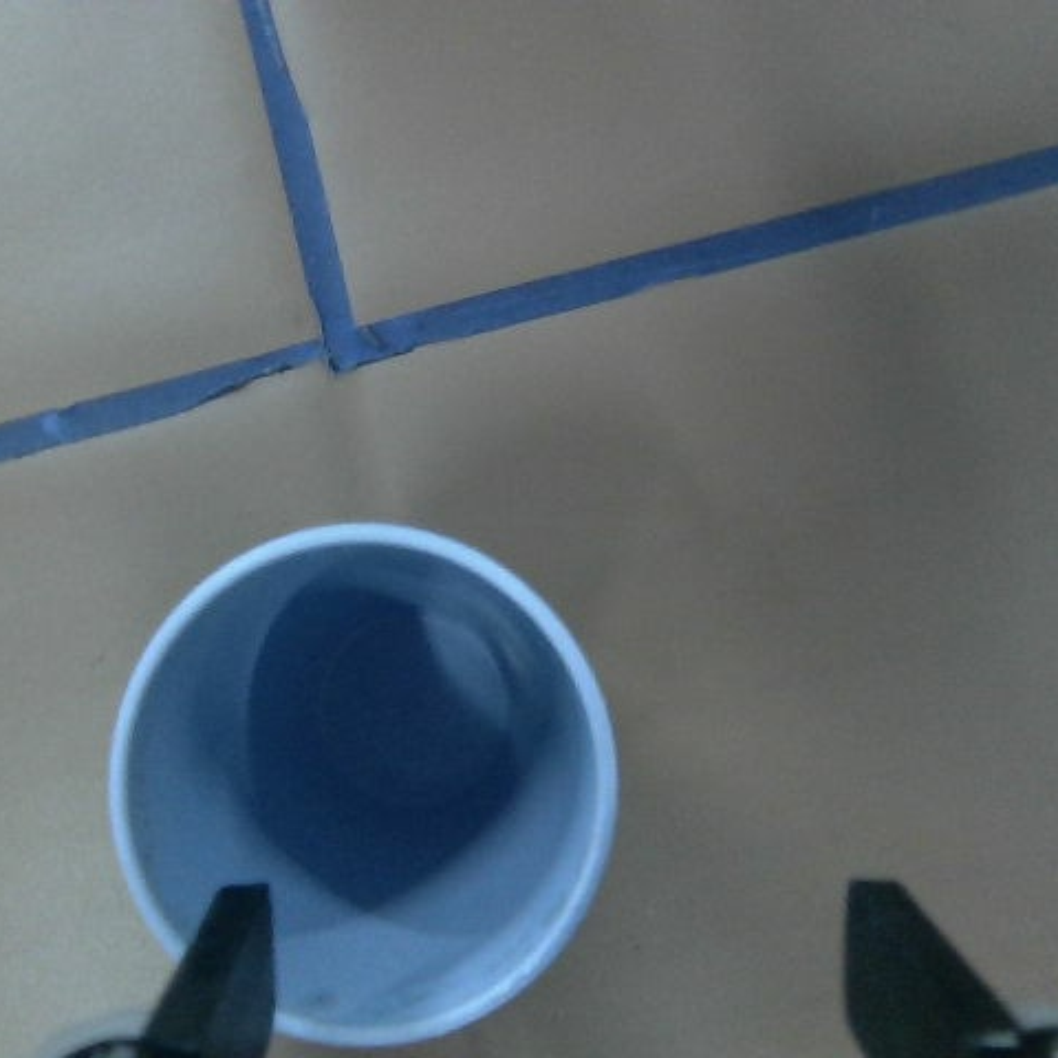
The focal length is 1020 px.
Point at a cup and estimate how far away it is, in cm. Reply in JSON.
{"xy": [364, 728], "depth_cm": 25.6}
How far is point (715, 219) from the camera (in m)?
0.262
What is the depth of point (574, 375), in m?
0.261
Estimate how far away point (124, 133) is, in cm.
26.7
